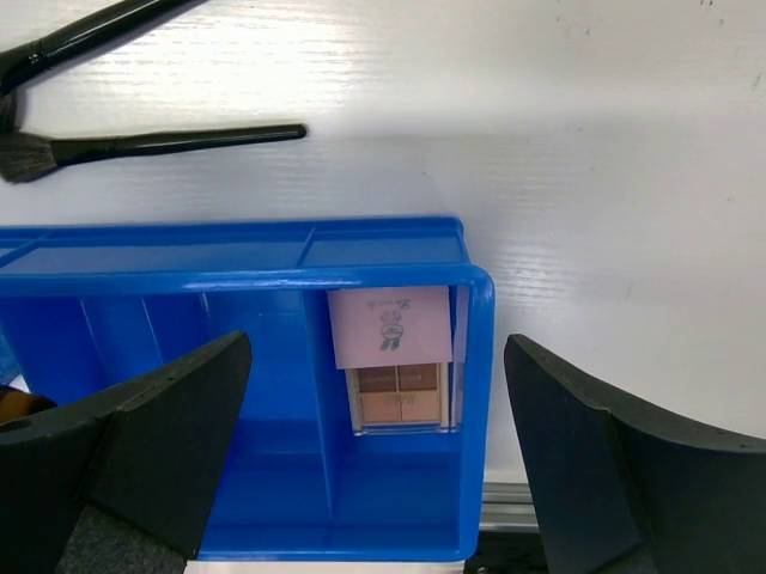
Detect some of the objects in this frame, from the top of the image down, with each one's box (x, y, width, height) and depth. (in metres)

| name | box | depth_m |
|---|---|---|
| black makeup brush | [0, 0, 205, 96] | 0.240 |
| black makeup brush | [0, 124, 308, 59] | 0.260 |
| blue plastic organizer | [0, 218, 494, 343] | 0.309 |
| eyeshadow palette | [346, 364, 104, 69] | 0.323 |

